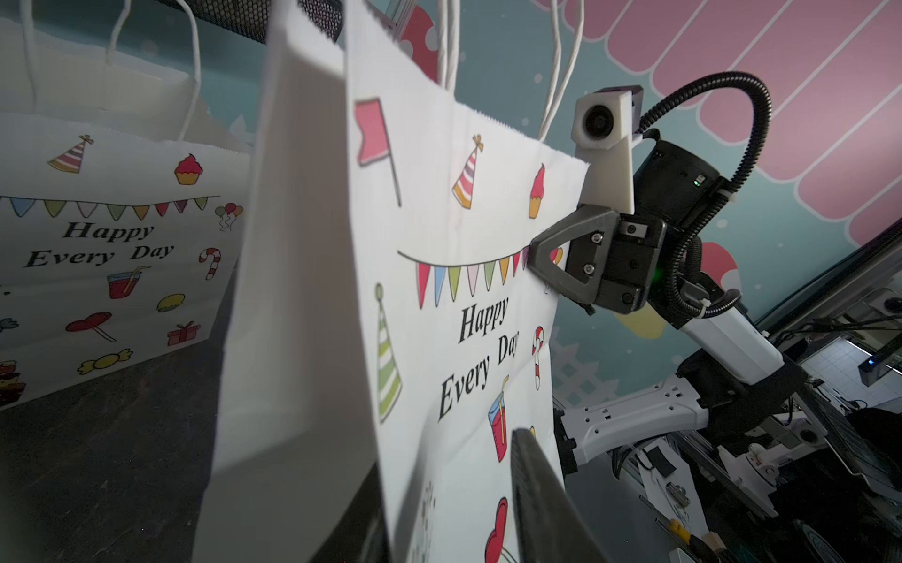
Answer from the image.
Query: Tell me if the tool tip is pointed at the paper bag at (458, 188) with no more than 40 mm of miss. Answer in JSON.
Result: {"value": false}
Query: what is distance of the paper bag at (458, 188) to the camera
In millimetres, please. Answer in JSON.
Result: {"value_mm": 110}
